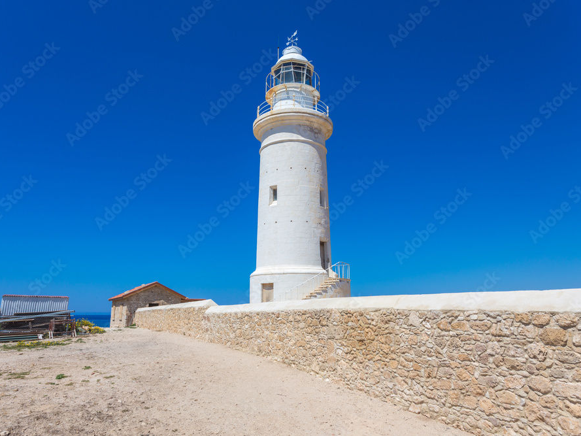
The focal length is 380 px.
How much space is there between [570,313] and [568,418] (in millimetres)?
1179

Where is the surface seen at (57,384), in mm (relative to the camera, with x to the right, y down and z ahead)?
(-4382, 3135, 7056)

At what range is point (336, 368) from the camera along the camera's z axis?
767cm

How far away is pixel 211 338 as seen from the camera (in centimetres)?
1304

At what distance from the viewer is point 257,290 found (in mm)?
16333

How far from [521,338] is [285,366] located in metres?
5.53

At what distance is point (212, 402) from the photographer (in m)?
6.48

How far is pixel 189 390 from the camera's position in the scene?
7.13m

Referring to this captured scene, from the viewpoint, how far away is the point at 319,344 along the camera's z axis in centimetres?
822

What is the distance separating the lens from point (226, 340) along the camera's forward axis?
12.1m

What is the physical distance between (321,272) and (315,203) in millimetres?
3030

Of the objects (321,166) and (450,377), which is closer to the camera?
(450,377)

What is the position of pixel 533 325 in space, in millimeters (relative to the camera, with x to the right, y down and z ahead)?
(2994, 1322, 4846)

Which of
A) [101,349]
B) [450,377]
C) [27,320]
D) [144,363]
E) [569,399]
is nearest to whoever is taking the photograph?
[569,399]

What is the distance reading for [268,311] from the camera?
10103 mm

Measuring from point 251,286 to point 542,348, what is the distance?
1291cm

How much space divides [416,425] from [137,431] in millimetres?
3949

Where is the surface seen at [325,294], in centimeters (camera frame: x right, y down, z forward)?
(141, 309, 1558)

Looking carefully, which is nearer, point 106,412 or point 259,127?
point 106,412

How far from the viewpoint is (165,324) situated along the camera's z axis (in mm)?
18225

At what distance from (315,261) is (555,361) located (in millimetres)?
11979

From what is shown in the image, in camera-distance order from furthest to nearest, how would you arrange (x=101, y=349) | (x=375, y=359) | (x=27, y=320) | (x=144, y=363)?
(x=27, y=320) > (x=101, y=349) > (x=144, y=363) > (x=375, y=359)

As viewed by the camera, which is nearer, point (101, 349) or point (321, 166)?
point (101, 349)
